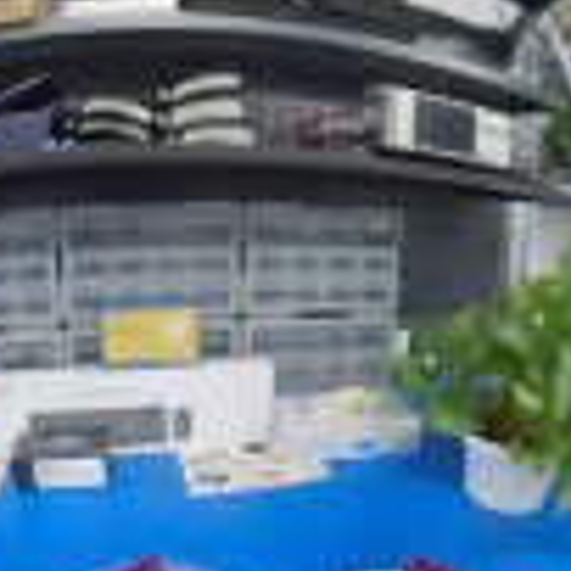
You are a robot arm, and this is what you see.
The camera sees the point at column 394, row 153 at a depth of 691 millimeters.
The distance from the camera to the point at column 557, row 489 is 611 millimeters.
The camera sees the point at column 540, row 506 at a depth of 568 millimeters.
